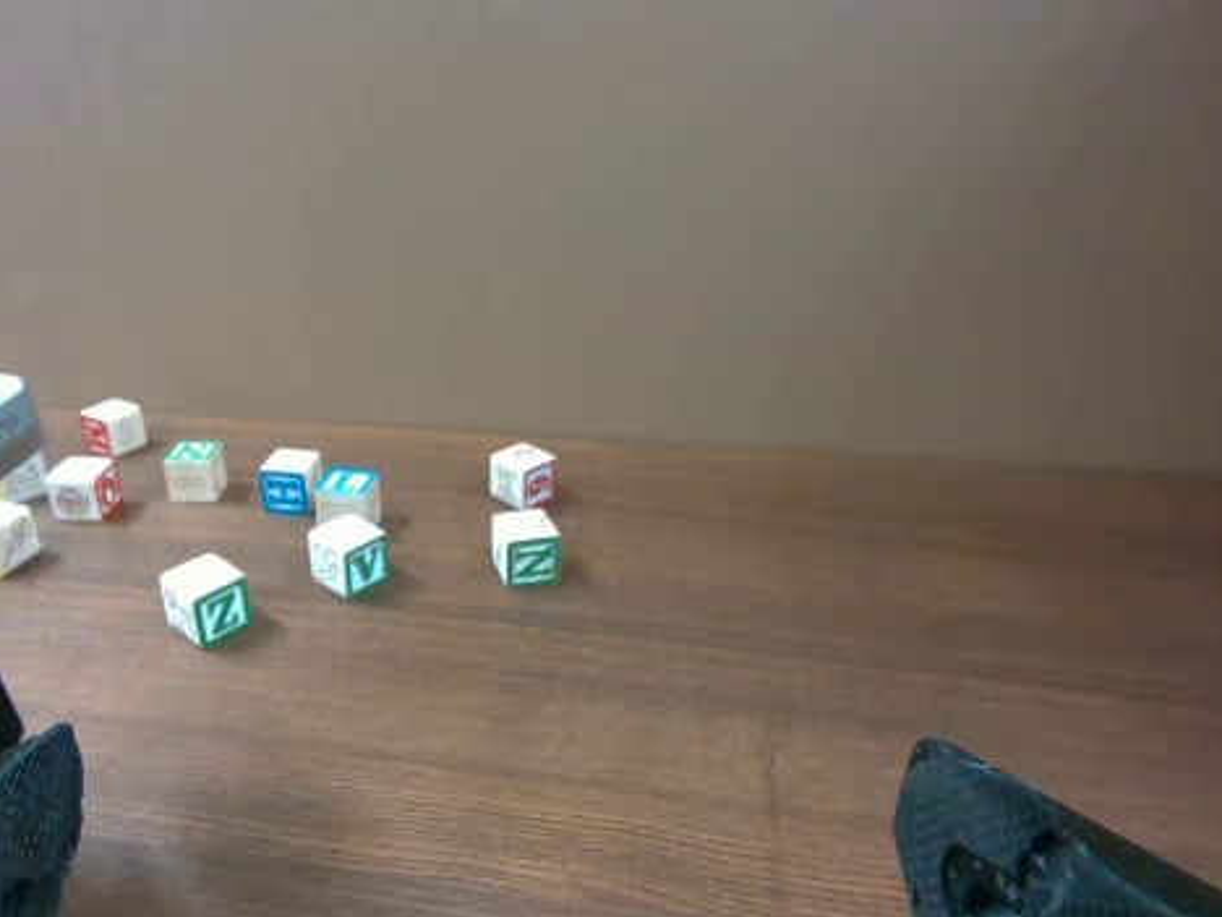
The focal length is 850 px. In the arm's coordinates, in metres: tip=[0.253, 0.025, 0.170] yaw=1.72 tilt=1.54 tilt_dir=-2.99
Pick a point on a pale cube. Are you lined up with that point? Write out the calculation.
Pale cube: pixel (204, 586)
Going straight down, the gripper lands: below the image
Error right in the image ≈ -0.138 m
Error up in the image ≈ 0.267 m
Image right, in the arm's axes = (cos(yaw), sin(yaw)) = (cos(1.72), sin(1.72)) = (-0.149, 0.989)
Image up, in the arm's axes = (-sin(yaw), cos(yaw)) = (-0.989, -0.149)
Move = error right × image right + error up × image up = -0.138 × (-0.149, 0.989) + 0.267 × (-0.989, -0.149) = (-0.244, -0.176) m
New position = tip + move = (0.253, 0.025) + (-0.244, -0.176) = (0.009, -0.151) m
Distance to move = √((-0.244)² + (-0.176)²) = 0.301 m
Lined up (within 0.02 m)? 0.301 ≥ 0.02, so no
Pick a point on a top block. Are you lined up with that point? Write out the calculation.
Top block: pixel (518, 468)
Going straight down, the gripper lands: below the image
Error right in the image ≈ 0.015 m
Error up in the image ≈ 0.402 m
Image right, in the arm's axes = (cos(yaw), sin(yaw)) = (cos(1.72), sin(1.72)) = (-0.149, 0.989)
Image up, in the arm's axes = (-sin(yaw), cos(yaw)) = (-0.989, -0.149)
Move = error right × image right + error up × image up = 0.015 × (-0.149, 0.989) + 0.402 × (-0.989, -0.149) = (-0.400, -0.045) m
New position = tip + move = (0.253, 0.025) + (-0.400, -0.045) = (-0.147, -0.020) m
Distance to move = √((-0.400)² + (-0.045)²) = 0.403 m
Lined up (within 0.02 m)? 0.403 ≥ 0.02, so no
